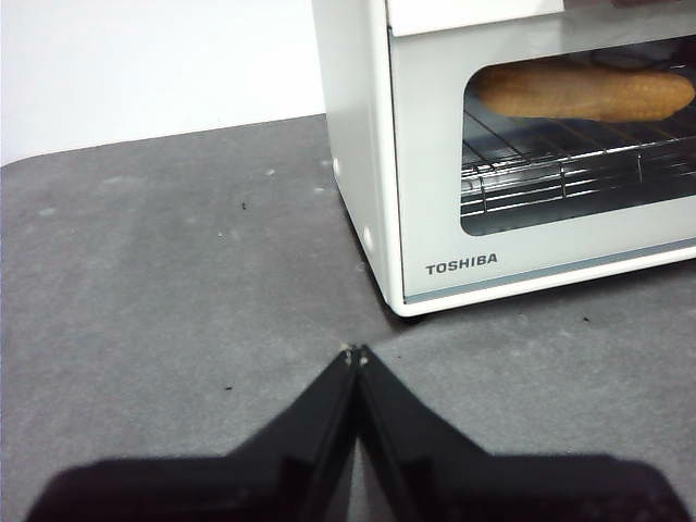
the glossy yellow-orange corn cob at pixel x=644, y=95 axial distance ahead of gripper (inches)	7.0
sideways and up-down fingertip shift to the glossy yellow-orange corn cob at pixel x=644, y=95 (inches)	right 6.1; up 2.4
